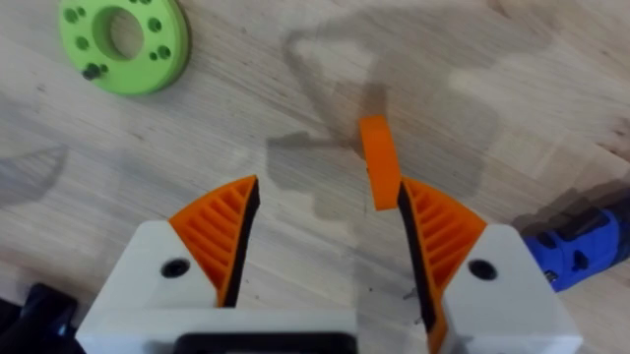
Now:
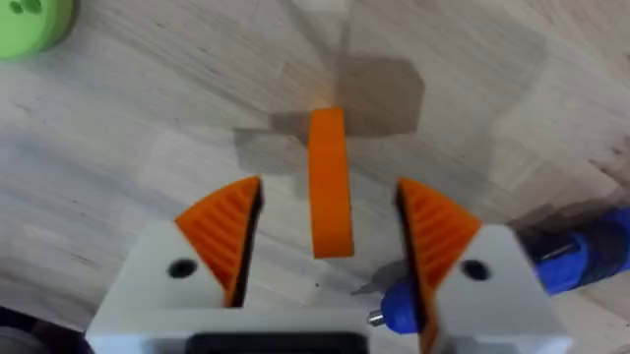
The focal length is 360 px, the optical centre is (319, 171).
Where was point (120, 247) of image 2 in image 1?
hidden
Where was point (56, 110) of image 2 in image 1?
[162, 136]
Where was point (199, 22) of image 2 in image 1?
[273, 58]
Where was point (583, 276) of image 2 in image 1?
[618, 249]
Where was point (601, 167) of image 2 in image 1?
[610, 149]
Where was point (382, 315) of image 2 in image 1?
hidden
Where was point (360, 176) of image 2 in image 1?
[402, 174]
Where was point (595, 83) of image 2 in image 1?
[583, 76]
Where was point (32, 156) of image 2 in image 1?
[138, 178]
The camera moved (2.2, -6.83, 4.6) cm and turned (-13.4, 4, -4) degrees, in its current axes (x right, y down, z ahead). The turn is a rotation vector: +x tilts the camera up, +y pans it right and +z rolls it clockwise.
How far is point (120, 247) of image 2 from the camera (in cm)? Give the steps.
Match in image 1: hidden, so can't triangulate
Depth by eye: about 30.3 cm
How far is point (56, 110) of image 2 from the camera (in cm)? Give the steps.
Match in image 1: (162, 136)
Lens distortion: small
With the camera's turn undone = (162, 136) rotated by (13.4, -4, 4) degrees = (127, 31)
Disparity in y = 31 - 110 = -79 px
Pixels from centre = 31 - 171 = -140 px
Depth = (focal length * move down - pixels from centre * move ahead) / disparity = (360 * (-6.83) - (-140) * 4.6) / (-79) = (-2458.8 - (-644)) / (-79) = -1814.8 / (-79) = 23.0 cm
